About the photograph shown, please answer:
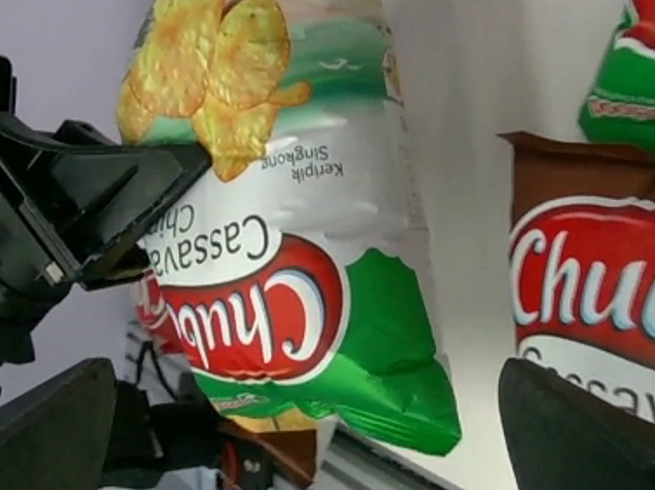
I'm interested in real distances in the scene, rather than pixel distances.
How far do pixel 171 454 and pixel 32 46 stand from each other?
1.690 ft

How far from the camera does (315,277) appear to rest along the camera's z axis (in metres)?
0.273

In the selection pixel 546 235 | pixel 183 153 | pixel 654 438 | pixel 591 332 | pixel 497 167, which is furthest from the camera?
pixel 497 167

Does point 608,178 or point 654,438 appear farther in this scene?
point 608,178

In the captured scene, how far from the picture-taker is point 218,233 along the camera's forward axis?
0.981 feet

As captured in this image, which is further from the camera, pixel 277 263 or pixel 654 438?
pixel 277 263

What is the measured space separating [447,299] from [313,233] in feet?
0.504

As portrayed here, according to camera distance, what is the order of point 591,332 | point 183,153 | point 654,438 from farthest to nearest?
point 183,153
point 591,332
point 654,438

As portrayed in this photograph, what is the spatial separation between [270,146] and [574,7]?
0.173m

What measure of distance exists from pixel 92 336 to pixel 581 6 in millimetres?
730

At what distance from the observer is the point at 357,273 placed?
270mm

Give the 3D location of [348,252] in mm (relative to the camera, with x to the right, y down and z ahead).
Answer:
(8, 3, 272)

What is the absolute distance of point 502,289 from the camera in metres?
0.368

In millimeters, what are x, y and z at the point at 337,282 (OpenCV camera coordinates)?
(4, 15, 270)

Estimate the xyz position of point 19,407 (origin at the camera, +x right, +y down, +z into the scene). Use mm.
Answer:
(-50, 26, 108)

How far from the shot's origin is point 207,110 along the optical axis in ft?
0.981

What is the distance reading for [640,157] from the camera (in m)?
0.235

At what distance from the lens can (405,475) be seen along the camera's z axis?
16.89 inches

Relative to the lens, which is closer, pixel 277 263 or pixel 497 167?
pixel 277 263

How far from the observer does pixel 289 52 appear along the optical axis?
27.9cm

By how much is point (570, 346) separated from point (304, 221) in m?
0.111

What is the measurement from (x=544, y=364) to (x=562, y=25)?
0.609 feet

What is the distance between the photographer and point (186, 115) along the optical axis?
30.7 cm
